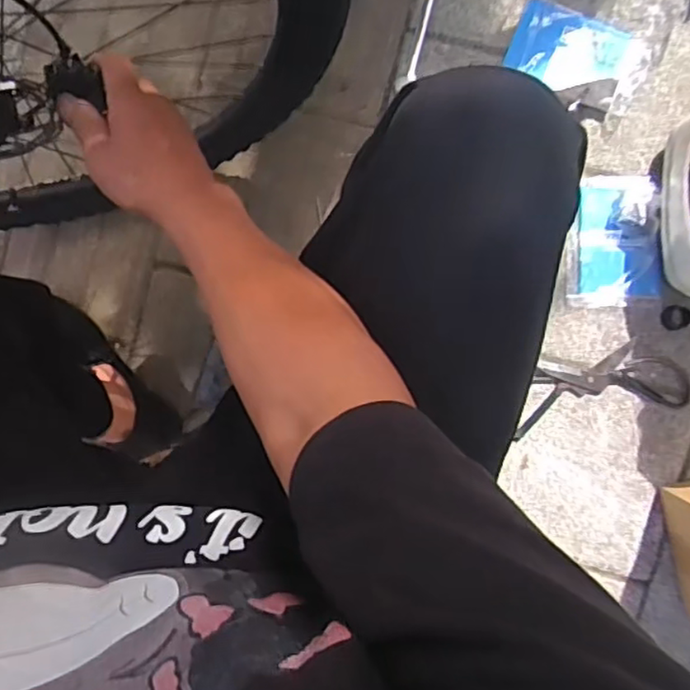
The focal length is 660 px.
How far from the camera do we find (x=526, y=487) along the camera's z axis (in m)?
0.887

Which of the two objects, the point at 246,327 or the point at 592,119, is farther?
the point at 592,119

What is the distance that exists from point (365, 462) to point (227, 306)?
0.523 ft

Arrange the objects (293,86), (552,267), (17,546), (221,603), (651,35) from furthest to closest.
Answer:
(651,35) → (293,86) → (552,267) → (17,546) → (221,603)

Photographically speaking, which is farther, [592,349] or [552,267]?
[592,349]

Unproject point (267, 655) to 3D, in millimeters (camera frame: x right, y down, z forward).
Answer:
(-31, 122, 254)

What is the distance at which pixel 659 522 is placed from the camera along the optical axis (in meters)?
0.870

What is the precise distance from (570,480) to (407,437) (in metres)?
0.624

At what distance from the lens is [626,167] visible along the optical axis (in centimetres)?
86.7

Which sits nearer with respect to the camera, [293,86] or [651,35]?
[293,86]

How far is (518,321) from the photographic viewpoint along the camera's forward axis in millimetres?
399

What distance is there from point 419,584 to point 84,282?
0.769 meters

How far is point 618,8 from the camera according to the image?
2.794 feet

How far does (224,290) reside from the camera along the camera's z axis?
1.386 ft

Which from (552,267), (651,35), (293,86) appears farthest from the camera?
(651,35)

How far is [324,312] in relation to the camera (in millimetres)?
374

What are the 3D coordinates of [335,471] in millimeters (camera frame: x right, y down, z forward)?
(-5, 60, 311)

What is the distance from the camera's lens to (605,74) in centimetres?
84.7

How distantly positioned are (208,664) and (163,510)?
0.159 m

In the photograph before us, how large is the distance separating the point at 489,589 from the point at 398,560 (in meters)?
0.038

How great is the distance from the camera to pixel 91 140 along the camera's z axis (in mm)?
509

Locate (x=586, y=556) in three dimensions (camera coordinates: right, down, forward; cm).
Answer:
(32.2, 28.3, 89.1)
